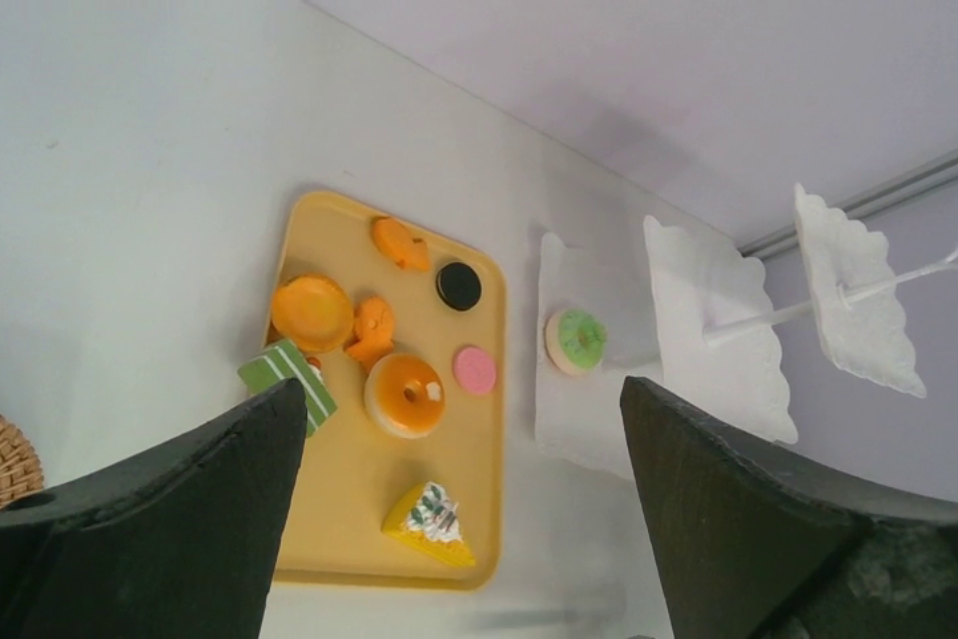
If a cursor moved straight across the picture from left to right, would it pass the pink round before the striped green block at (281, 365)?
no
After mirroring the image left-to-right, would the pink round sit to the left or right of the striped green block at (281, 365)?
left
